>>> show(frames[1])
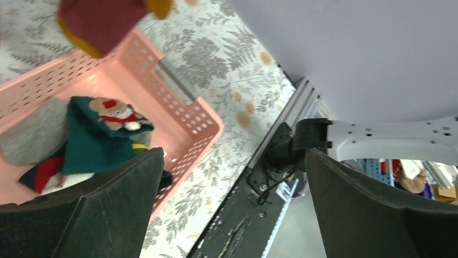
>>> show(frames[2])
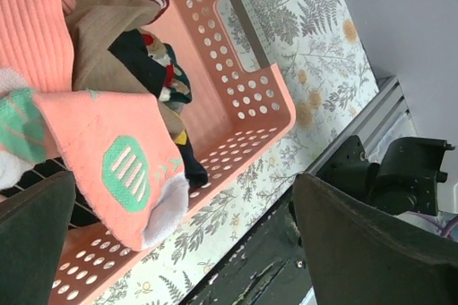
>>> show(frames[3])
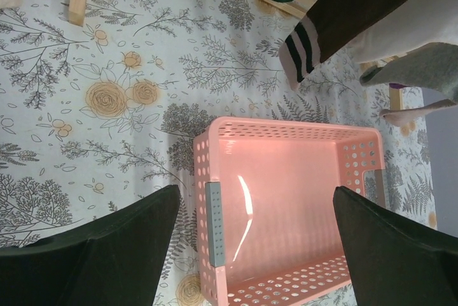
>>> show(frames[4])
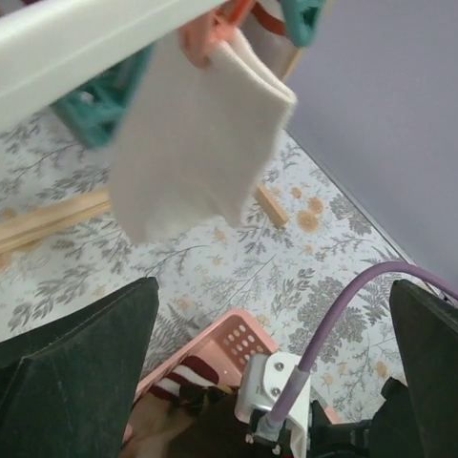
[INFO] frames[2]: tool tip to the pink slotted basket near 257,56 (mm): 262
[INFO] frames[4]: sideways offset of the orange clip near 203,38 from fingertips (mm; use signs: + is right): -28
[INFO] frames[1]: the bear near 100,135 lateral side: left
